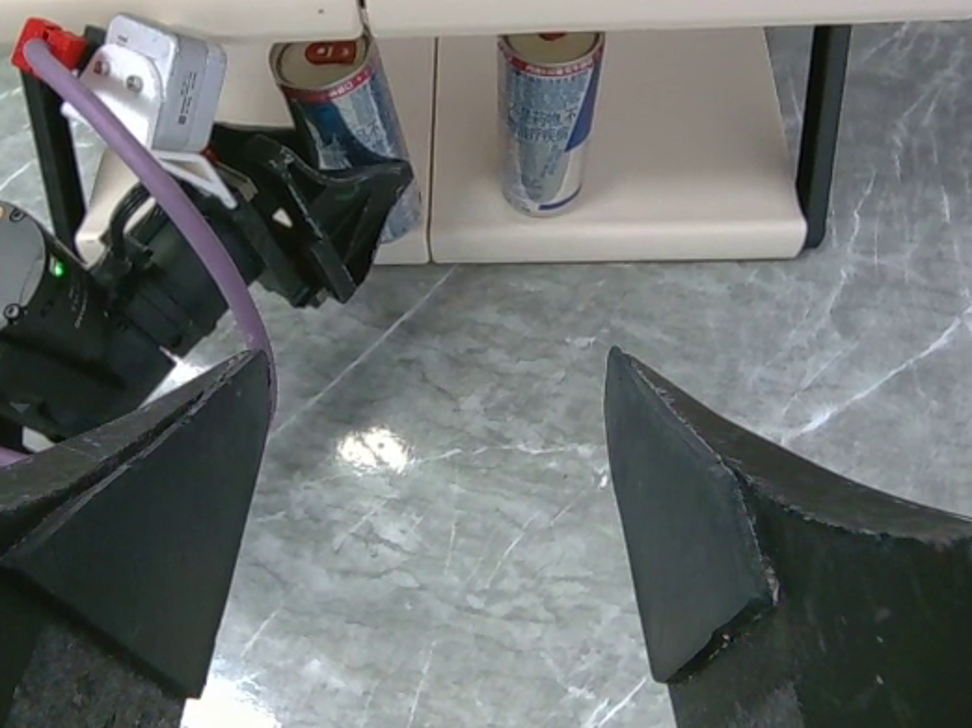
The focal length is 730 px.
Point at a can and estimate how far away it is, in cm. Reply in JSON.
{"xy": [550, 71], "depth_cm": 35.2}
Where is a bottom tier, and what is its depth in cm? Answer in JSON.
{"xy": [691, 168], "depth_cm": 46.4}
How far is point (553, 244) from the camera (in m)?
0.458
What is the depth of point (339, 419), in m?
0.438
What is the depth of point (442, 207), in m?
0.465
